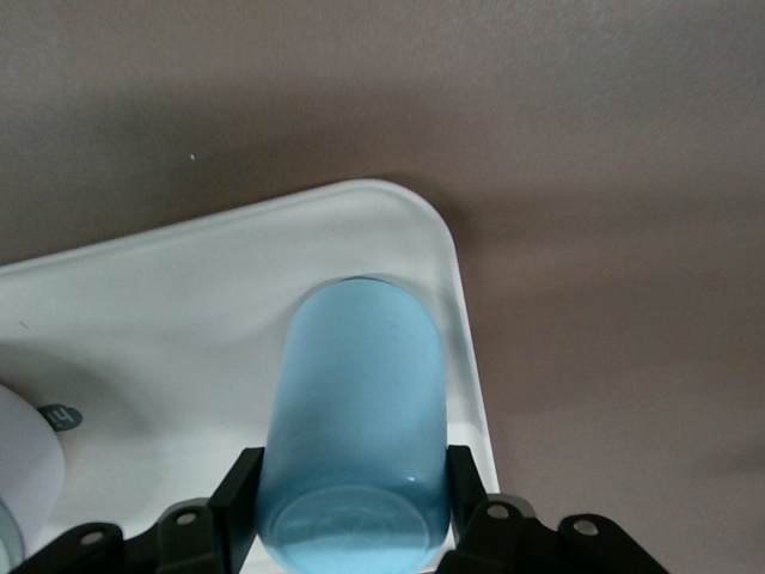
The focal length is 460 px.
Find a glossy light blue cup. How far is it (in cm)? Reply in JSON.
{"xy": [354, 496], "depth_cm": 12.1}
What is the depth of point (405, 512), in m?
0.124
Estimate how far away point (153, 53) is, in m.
0.155
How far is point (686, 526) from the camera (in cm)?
26.3
